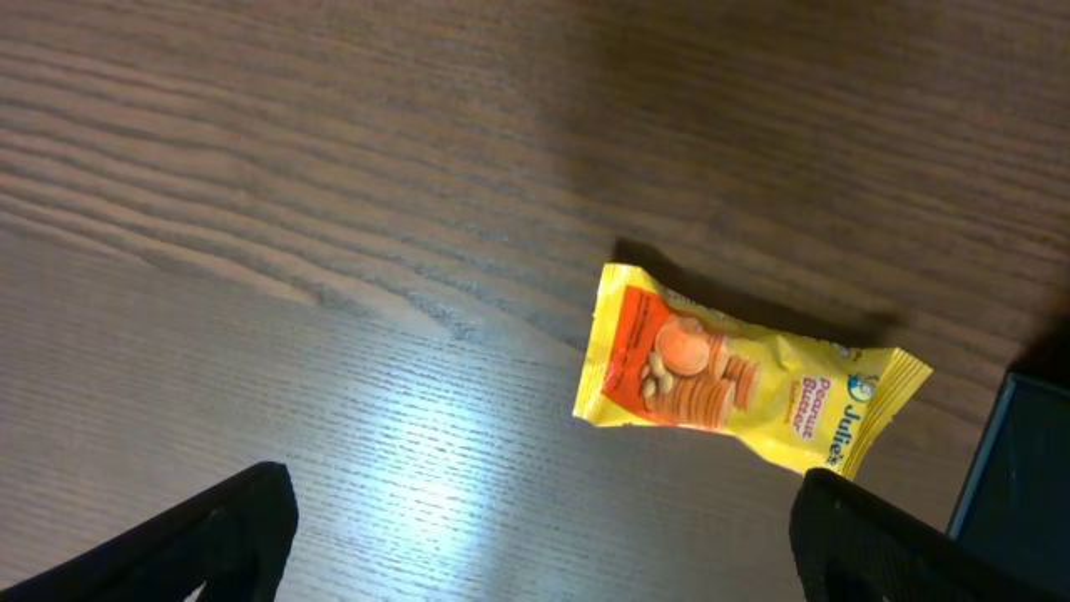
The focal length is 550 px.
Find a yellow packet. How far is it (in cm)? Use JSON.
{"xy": [689, 368], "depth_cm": 19.9}
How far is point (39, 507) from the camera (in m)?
0.26
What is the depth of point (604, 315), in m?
0.21
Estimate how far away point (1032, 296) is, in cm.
21.6
